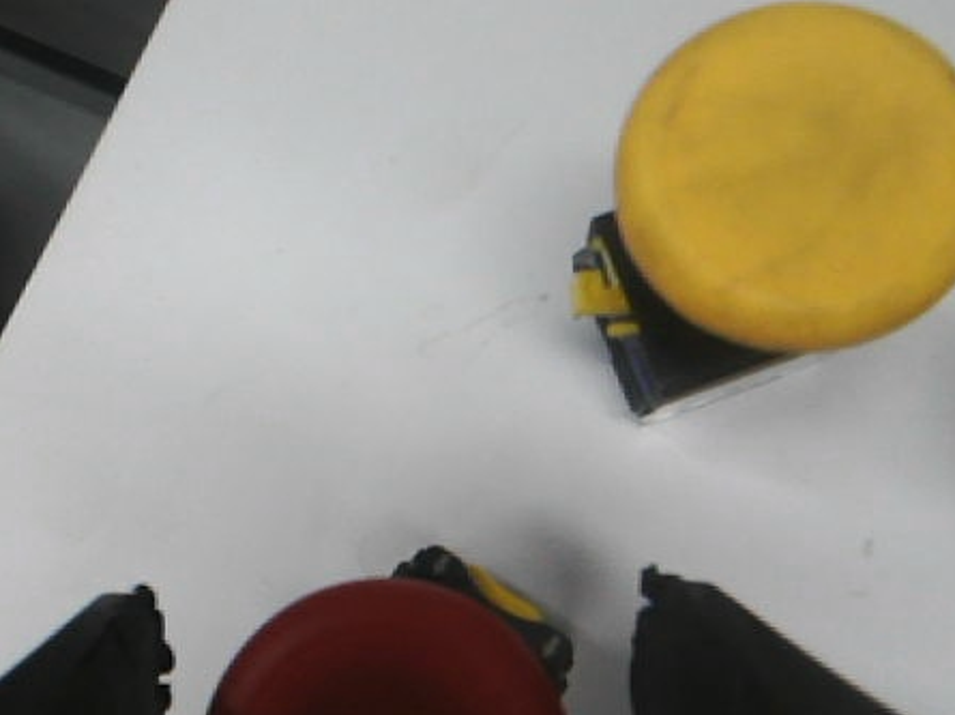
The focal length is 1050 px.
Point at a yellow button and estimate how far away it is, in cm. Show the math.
Pixel: (805, 155)
Edges: (804, 3), (804, 348)
Size in pixels = 348 - 3 = 345 px
Actual size: about 4.0 cm
Depth = focal length * actual size / size in pixels = 1050 * 4.0 / 345 = 12.2 cm
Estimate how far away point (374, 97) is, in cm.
19.8
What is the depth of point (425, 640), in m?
0.108
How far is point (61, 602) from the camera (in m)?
0.186
